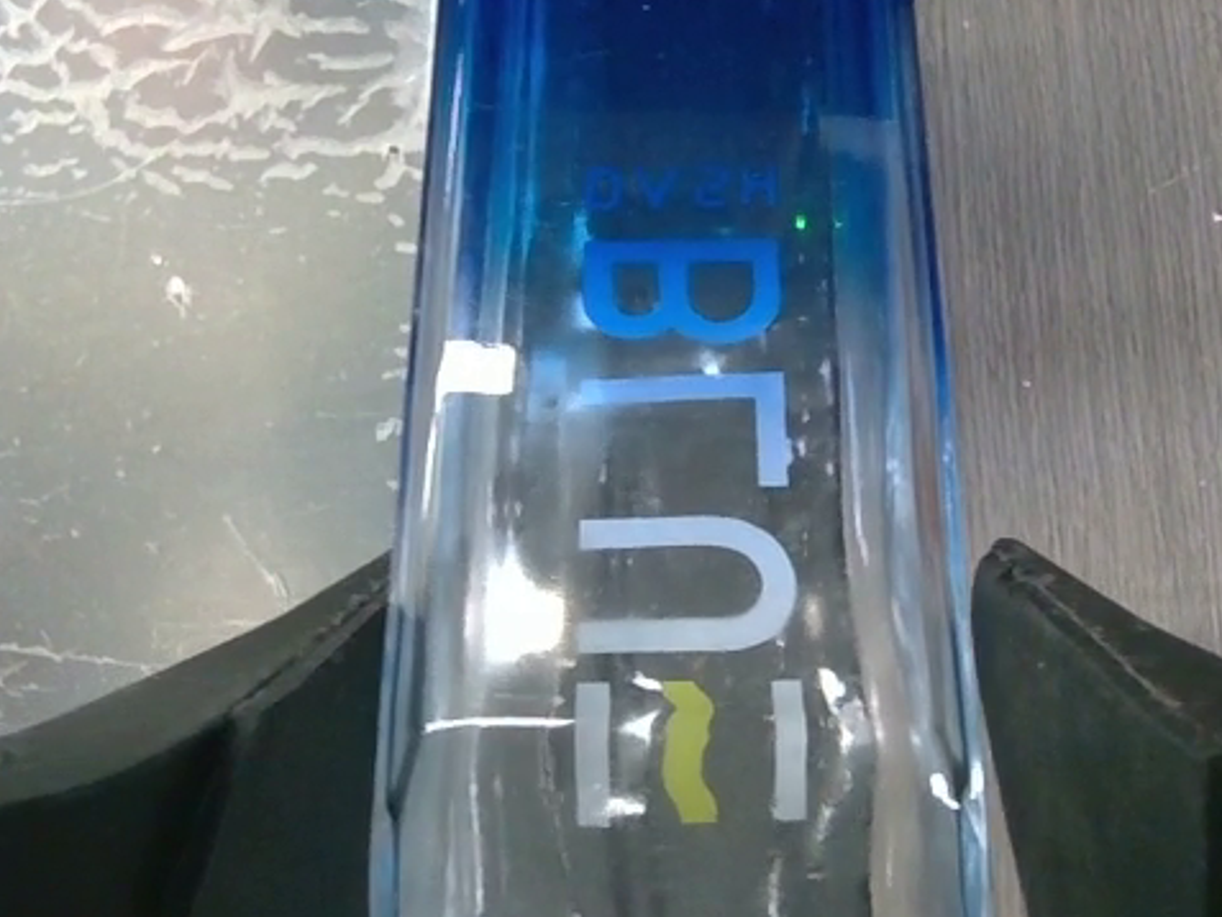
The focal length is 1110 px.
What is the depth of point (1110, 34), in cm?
32.9
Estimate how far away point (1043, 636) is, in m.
0.12
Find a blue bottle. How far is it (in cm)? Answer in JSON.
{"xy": [680, 820], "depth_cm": 11.0}
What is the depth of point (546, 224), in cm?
12.8
